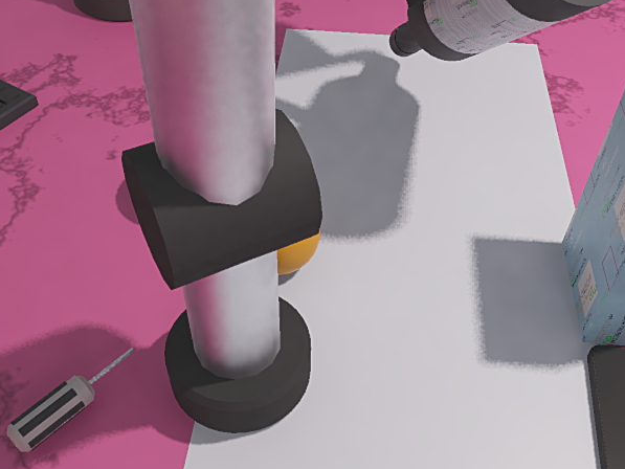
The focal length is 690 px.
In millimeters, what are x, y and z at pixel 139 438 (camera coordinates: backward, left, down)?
(-426, 107, 126)

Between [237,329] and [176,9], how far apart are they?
19.4 cm

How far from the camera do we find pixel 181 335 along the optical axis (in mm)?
436

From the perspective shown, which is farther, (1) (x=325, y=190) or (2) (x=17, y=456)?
(1) (x=325, y=190)

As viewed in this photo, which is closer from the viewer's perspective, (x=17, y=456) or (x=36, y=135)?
(x=17, y=456)

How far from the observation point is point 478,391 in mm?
452

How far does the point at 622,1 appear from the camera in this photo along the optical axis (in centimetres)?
80.3

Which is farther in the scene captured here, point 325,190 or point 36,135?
point 36,135

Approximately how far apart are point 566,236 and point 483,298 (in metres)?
0.09

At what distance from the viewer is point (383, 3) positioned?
0.79 m

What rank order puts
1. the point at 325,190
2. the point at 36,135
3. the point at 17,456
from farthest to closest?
1. the point at 36,135
2. the point at 325,190
3. the point at 17,456

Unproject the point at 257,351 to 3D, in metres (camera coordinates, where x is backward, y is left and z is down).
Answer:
(-0.401, 0.032, 0.068)

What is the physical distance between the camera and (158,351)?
18.47 inches

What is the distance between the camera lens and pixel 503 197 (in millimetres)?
576

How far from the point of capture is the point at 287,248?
477 mm

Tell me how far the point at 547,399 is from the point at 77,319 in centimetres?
32.2

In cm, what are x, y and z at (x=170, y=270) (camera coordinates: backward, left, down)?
(-31.3, 6.5, 1.6)

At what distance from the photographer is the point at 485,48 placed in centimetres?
51.4

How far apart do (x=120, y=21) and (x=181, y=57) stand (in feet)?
1.84

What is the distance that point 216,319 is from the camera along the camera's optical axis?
0.37 meters

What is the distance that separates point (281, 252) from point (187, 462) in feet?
0.49

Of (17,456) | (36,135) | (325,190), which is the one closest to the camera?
(17,456)

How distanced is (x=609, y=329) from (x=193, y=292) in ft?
0.93
